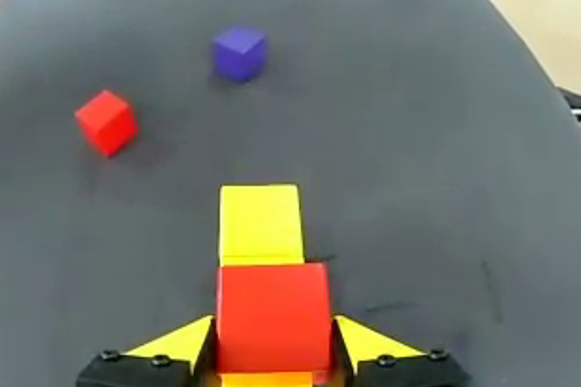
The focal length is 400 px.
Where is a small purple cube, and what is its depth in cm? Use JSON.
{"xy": [241, 49], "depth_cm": 29.8}
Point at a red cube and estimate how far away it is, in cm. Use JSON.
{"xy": [108, 121], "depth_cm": 25.0}
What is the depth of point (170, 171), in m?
0.26
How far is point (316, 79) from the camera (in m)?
0.32
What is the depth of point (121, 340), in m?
0.20
